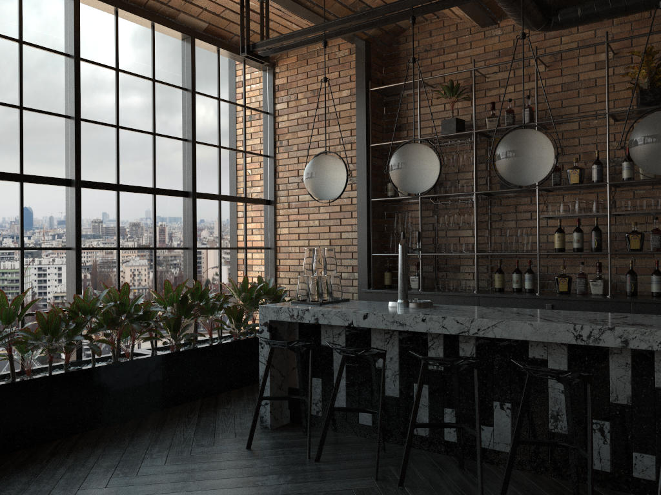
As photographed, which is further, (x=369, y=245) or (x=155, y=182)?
(x=369, y=245)

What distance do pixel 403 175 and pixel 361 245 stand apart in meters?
2.28

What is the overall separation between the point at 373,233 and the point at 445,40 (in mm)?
2111

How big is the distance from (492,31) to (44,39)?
4007mm

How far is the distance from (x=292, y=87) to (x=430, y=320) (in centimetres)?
398

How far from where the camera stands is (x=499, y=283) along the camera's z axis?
5311mm

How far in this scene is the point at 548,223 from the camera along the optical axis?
5278 mm

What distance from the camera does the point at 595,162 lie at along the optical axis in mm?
4852

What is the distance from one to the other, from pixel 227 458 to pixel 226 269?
2797mm

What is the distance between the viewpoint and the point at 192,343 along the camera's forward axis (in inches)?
206

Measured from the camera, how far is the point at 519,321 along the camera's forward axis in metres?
3.11

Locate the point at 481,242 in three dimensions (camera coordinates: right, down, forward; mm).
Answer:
(1494, -54, 5650)

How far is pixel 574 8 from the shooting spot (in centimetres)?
451

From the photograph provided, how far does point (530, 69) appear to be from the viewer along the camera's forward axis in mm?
5383

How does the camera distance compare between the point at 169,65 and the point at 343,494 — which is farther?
the point at 169,65

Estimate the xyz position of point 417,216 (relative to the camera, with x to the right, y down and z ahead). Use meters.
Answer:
(0.92, -0.32, 6.06)

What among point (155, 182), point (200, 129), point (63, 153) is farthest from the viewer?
point (200, 129)

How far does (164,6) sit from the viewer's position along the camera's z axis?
17.3 feet

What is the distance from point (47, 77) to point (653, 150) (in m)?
4.29

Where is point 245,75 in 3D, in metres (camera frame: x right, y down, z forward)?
(-0.94, -1.92, 6.37)

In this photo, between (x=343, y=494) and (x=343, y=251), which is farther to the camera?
(x=343, y=251)

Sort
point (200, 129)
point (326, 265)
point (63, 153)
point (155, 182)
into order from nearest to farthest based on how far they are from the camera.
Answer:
point (326, 265) < point (63, 153) < point (155, 182) < point (200, 129)

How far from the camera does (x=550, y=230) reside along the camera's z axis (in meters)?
5.27
